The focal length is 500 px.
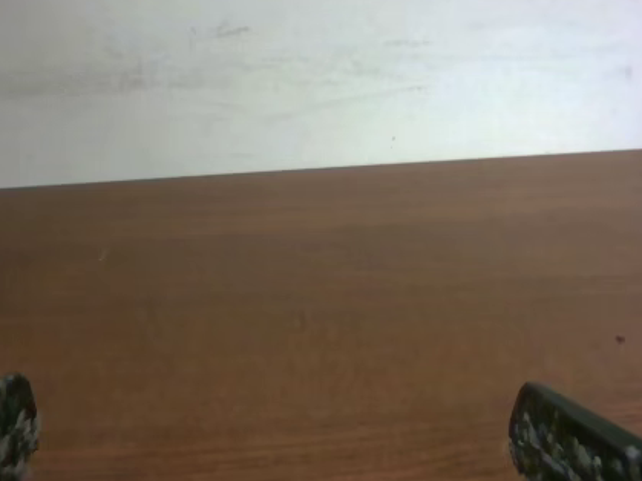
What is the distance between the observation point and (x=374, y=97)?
0.59m

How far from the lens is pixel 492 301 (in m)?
0.40

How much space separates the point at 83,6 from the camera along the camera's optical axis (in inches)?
20.14

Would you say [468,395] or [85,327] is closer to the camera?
[468,395]

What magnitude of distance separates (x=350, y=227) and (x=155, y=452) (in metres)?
0.28

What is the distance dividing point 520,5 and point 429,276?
0.33 m

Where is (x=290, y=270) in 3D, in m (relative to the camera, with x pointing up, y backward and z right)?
(-0.026, -0.437, -0.028)

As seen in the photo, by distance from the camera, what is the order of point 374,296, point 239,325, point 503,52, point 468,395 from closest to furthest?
point 468,395 < point 239,325 < point 374,296 < point 503,52

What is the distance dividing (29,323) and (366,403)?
273 mm

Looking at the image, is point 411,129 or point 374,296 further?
point 411,129

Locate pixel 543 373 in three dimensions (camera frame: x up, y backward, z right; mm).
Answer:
(-85, -333, 142)

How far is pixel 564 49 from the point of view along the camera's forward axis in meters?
0.57

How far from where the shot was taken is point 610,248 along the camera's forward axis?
45.3cm

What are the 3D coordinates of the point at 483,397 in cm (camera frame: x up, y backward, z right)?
(-9.7, -31.6, 9.9)

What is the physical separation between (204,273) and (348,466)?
8.74 inches

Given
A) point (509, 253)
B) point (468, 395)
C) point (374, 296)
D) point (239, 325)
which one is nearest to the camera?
point (468, 395)

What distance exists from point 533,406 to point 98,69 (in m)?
0.58

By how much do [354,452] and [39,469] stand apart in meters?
0.18

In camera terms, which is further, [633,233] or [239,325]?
[633,233]

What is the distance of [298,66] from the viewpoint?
56.3 centimetres

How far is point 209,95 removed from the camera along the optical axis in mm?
572

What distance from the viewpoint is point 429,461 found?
10.98 inches

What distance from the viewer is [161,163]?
2.001 ft
